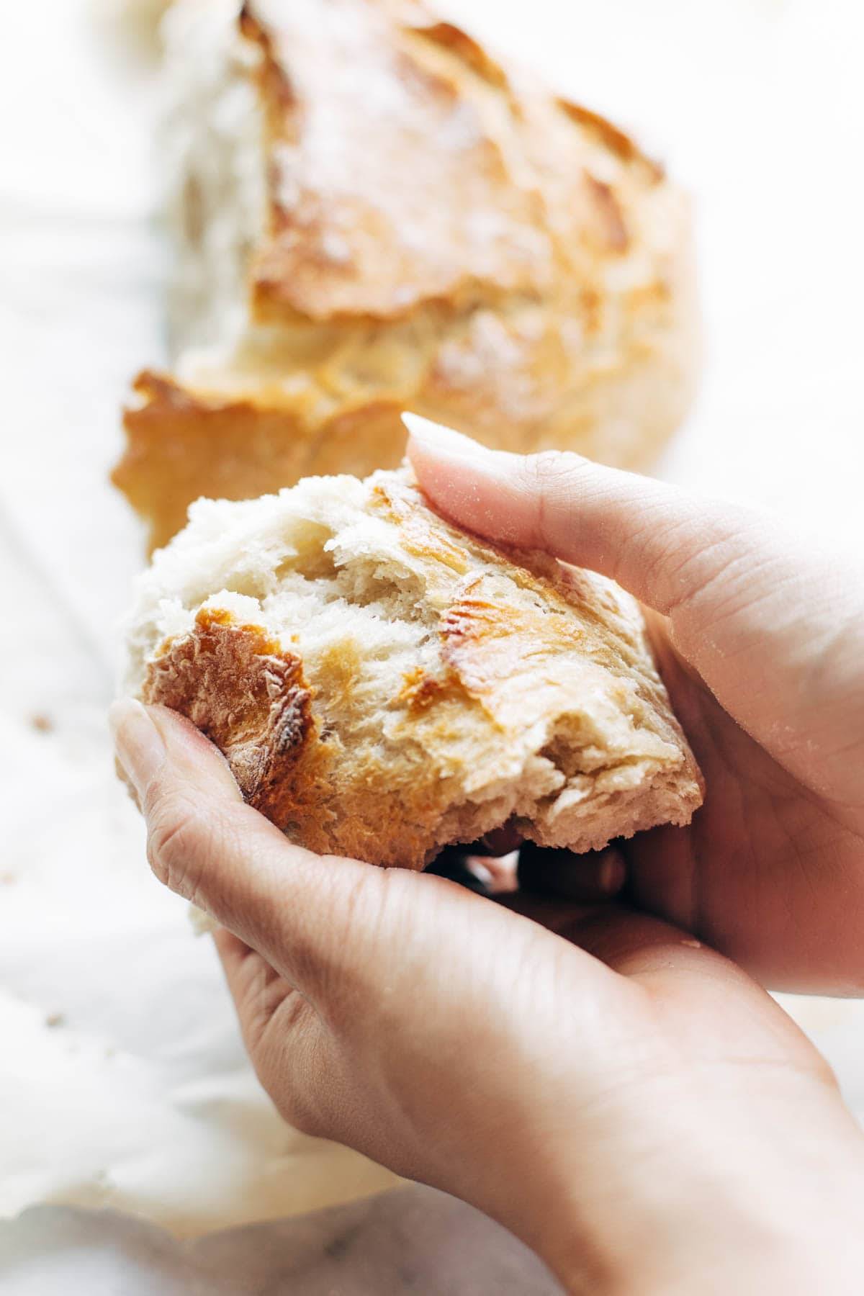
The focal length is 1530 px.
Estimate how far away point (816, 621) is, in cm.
28.2
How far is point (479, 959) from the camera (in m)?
0.259
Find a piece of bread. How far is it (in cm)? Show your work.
Position in the image: (406, 675)
Edge pixels: (142, 586), (701, 784)
Apparent span = sqrt((701 - 142)**2 + (784 - 586)**2) = 593 px
True span ~ 10.8 cm
Distance = focal length * true span / apparent span = 1530 * 10.8 / 593 = 27.9 cm
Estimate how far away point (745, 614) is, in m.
0.288
